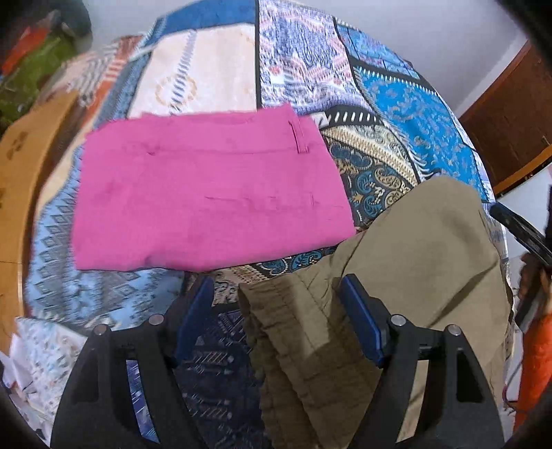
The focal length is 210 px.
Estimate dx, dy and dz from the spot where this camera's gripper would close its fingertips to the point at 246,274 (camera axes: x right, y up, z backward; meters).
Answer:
(-0.023, -0.005, -0.030)

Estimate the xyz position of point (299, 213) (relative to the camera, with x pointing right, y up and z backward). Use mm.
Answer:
(19, 7, -169)

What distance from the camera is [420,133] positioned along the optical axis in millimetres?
220

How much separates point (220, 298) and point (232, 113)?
19.7cm

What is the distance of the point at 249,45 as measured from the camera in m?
0.230

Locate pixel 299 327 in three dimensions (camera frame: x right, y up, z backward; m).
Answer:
(0.013, -0.058, -0.106)

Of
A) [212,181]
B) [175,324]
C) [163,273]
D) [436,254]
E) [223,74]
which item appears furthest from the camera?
[223,74]

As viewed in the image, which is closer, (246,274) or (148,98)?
(246,274)

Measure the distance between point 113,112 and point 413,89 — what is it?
0.506m

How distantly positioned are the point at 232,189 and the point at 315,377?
6.02 inches

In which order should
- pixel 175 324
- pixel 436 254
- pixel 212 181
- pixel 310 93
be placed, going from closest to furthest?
pixel 175 324, pixel 436 254, pixel 212 181, pixel 310 93

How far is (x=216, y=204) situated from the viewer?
171mm

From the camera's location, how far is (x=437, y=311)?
10.5cm

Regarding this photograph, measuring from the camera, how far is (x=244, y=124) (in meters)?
0.211

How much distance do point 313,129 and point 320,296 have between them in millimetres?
166

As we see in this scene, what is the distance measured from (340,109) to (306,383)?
0.865 ft

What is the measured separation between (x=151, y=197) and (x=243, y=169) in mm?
87

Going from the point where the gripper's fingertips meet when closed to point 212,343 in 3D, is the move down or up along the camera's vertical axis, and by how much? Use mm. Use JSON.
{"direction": "down", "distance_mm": 44}

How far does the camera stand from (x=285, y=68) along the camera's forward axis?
24.0 cm

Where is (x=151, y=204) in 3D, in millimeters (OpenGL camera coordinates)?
(-108, 15, -160)

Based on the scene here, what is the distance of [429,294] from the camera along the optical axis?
0.366 ft

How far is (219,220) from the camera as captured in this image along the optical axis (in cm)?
16.6

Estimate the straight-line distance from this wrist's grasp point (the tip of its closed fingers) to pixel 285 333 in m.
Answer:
0.037

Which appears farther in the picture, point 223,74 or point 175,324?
point 223,74

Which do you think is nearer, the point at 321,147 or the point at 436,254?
the point at 436,254

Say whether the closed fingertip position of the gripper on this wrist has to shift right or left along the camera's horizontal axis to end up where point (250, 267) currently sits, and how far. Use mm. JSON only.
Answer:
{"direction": "left", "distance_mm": 20}

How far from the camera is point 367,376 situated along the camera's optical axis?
83mm
